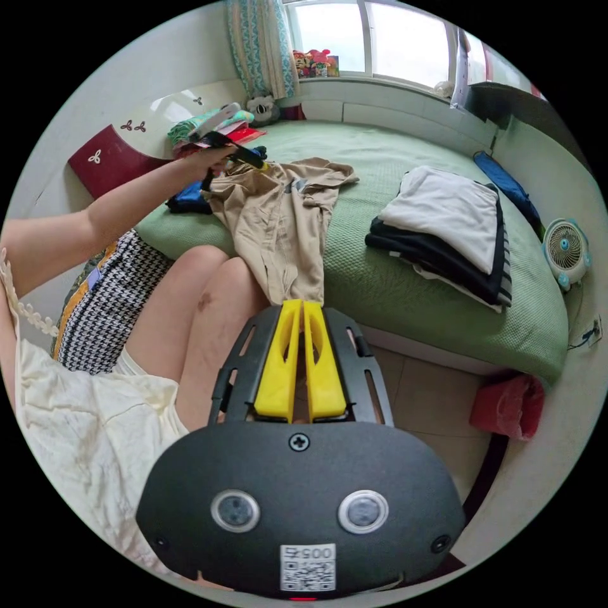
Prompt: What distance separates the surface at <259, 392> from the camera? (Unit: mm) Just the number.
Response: 65

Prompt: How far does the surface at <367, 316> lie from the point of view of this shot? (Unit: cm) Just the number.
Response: 40.0

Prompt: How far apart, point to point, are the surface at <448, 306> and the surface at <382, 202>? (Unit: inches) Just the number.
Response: 12.9

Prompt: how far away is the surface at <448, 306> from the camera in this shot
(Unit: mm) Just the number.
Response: 315

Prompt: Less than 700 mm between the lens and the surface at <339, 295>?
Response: yes

